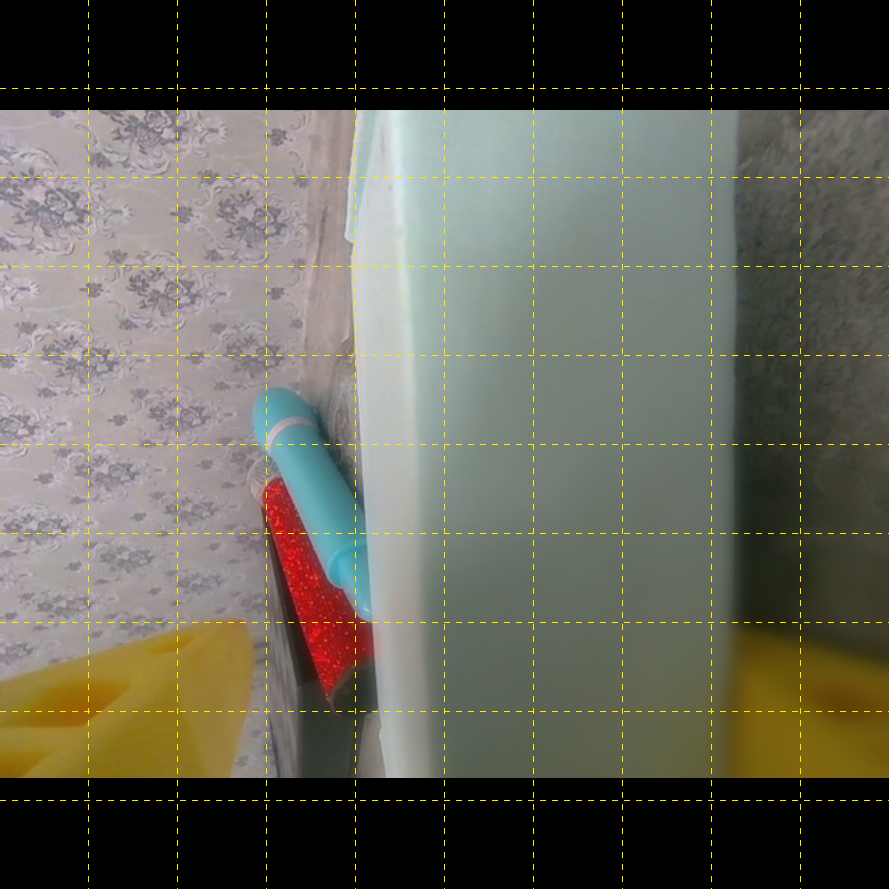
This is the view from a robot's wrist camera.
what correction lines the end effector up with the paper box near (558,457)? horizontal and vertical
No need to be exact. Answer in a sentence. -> Adjust 0.01 m to the right and 0.04 m up.
